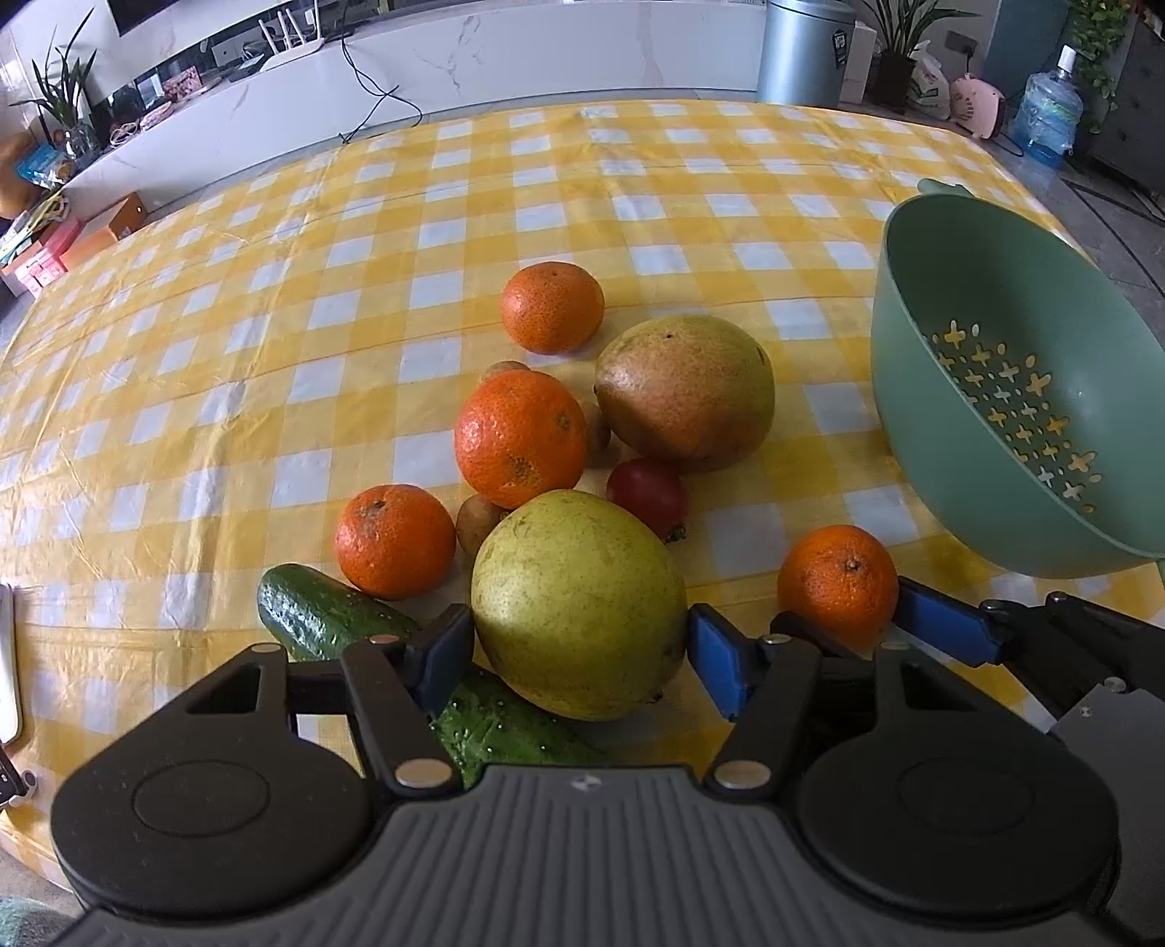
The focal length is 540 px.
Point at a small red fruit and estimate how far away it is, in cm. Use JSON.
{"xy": [646, 492], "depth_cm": 19.4}
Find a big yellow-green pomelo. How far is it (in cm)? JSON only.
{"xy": [579, 602], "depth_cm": 13.1}
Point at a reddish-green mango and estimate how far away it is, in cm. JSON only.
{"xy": [685, 390], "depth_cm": 17.9}
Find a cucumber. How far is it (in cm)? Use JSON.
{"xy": [336, 620], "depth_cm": 16.3}
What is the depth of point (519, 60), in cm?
119.7
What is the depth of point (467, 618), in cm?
13.5
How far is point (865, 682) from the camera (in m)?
0.089
